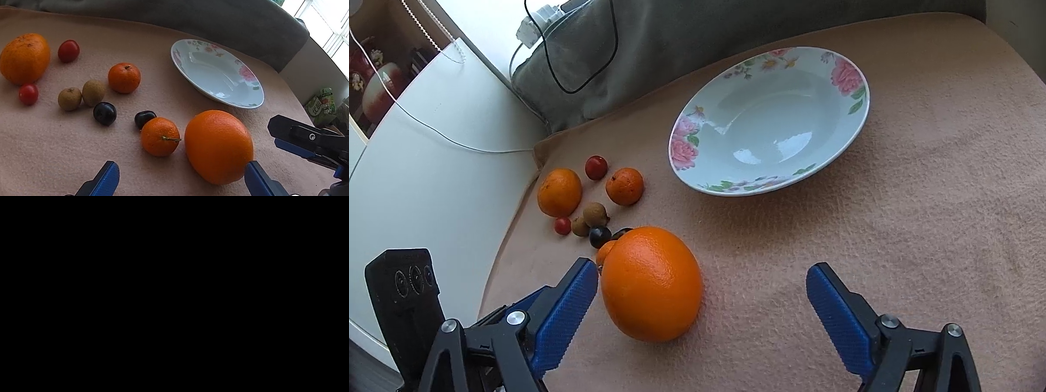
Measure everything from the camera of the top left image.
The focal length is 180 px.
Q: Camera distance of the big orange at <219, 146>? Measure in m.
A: It's roughly 0.146 m from the lens.
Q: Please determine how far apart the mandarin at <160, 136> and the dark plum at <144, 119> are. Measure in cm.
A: About 3.3 cm.
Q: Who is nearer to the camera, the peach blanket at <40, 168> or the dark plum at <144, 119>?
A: The peach blanket is closer.
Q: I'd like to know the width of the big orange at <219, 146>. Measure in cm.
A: It measures about 6.3 cm.
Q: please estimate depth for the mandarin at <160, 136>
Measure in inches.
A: Close to 6.1 in.
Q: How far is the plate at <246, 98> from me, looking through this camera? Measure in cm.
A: About 28.5 cm.
